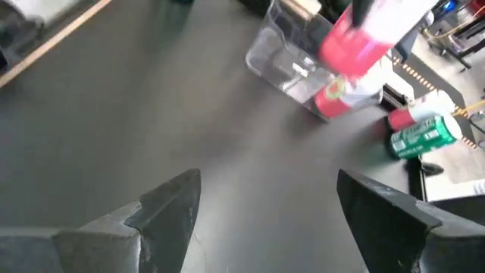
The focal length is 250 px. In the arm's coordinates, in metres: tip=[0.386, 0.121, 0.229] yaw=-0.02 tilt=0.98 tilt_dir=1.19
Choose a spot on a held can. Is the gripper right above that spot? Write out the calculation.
Held can: at (356, 41)
Where the gripper would land: (161, 241)
Error right in the picture ≈ 0.121 m
Error up in the picture ≈ 0.173 m
Picture right, in the arm's axes = (cos(yaw), sin(yaw)) = (cos(-0.02), sin(-0.02)) = (1.000, -0.020)
Picture up, in the arm's axes = (-sin(yaw), cos(yaw)) = (0.020, 1.000)
Move = error right * picture right + error up * picture up = 0.121 * (1.000, -0.020) + 0.173 * (0.020, 1.000) = (0.124, 0.171) m
Goal = tip + move = (0.386, 0.121) + (0.124, 0.171) = (0.510, 0.292) m
Distance to move = sqrt(0.124^2 + 0.171^2) = 0.211 m
Lined up (within 0.02 m)? 0.211 >= 0.02, so no
